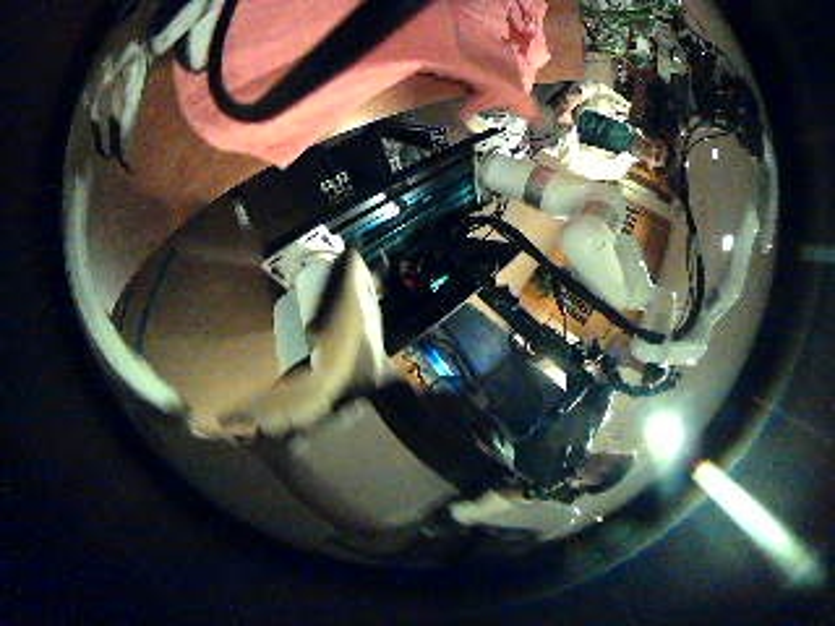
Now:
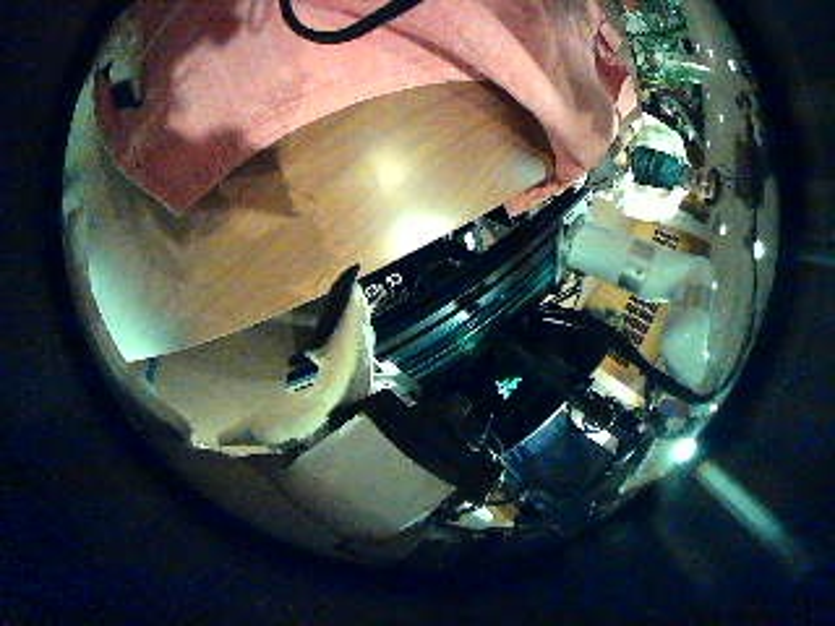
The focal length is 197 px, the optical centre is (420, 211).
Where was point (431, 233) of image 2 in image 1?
[352, 123]
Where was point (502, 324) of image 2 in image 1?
[429, 225]
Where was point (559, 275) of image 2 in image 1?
[479, 195]
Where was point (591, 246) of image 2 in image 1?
[502, 170]
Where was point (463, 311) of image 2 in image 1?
[391, 203]
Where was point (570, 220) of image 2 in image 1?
[483, 148]
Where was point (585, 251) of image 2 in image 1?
[498, 174]
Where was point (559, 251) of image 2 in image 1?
[475, 172]
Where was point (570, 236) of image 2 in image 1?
[483, 161]
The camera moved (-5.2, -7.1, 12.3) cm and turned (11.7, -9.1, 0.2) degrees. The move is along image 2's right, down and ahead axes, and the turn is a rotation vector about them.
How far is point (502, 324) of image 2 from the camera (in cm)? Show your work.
Same point in image 1: (429, 225)
Lens distortion: too large to triangulate
Depth ≈ 29.9 cm
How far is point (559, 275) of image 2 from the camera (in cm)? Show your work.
Same point in image 1: (479, 195)
Lens distortion: too large to triangulate
Depth ≈ 32.9 cm
